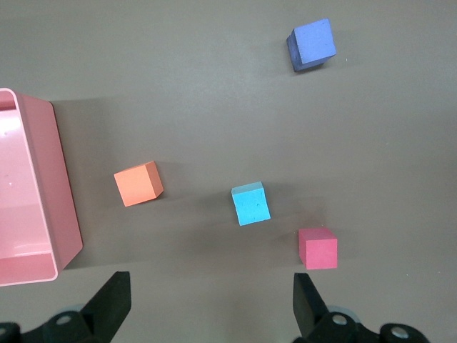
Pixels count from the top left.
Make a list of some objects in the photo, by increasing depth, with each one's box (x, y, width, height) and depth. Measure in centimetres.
light blue cube: [287, 19, 49, 52], 45.1 cm
orange cube: [114, 161, 50, 46], 48.8 cm
light blue cube: [231, 182, 40, 44], 49.3 cm
pink cube: [298, 227, 40, 42], 51.0 cm
pink plastic bin: [0, 89, 82, 197], 56.5 cm

